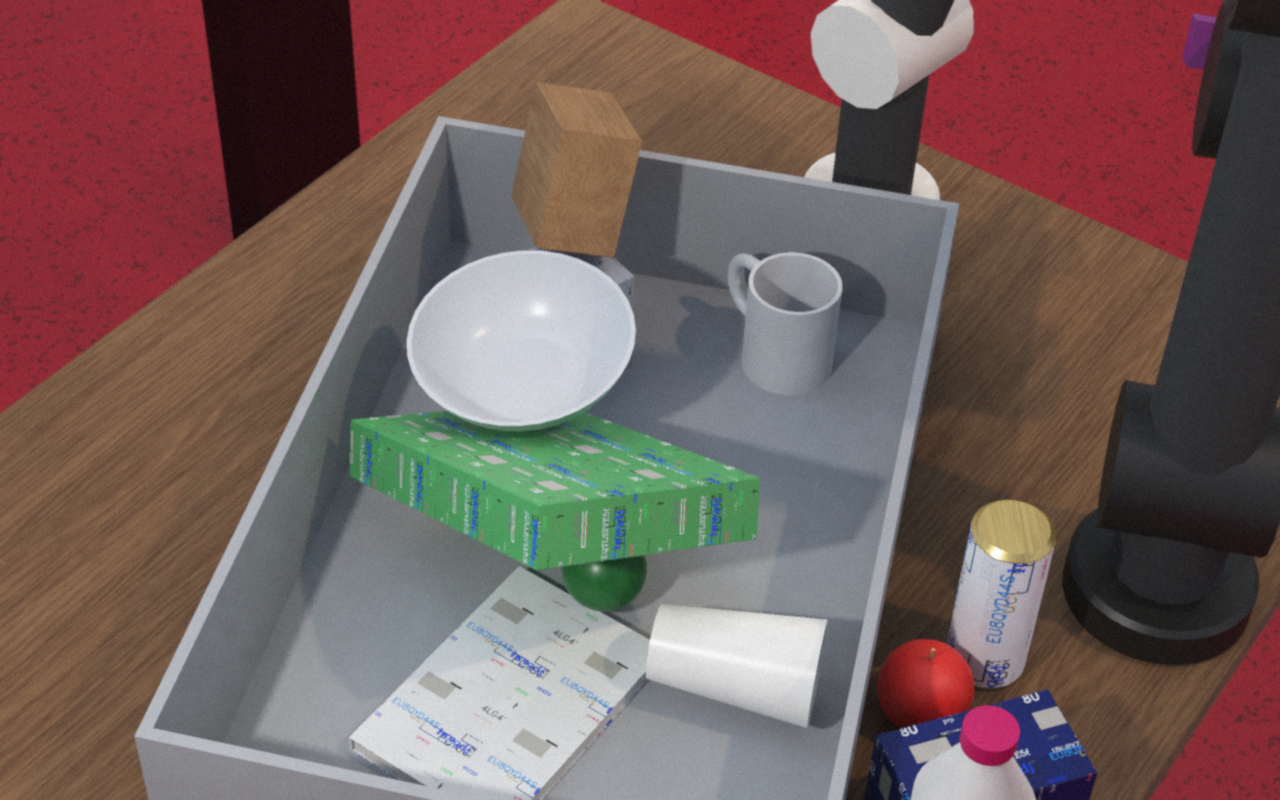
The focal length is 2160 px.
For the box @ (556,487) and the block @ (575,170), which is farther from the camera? block
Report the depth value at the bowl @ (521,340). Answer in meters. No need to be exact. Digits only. 1.5
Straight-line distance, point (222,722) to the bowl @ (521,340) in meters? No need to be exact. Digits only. 0.3
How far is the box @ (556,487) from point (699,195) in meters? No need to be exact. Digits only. 0.4
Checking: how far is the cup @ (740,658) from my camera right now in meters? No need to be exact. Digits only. 1.4
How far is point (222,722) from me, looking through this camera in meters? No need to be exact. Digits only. 1.4
